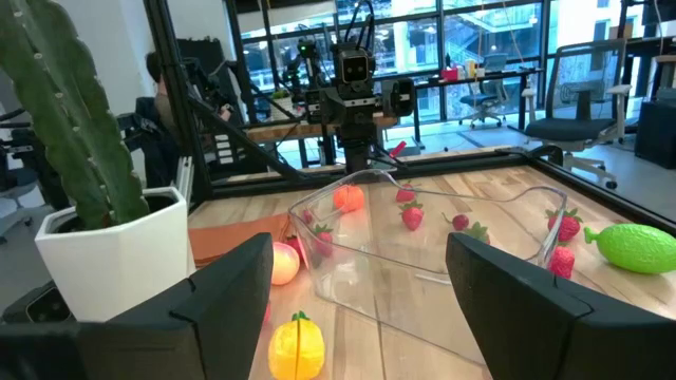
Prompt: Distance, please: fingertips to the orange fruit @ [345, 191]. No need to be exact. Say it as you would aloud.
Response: thirty-eight centimetres

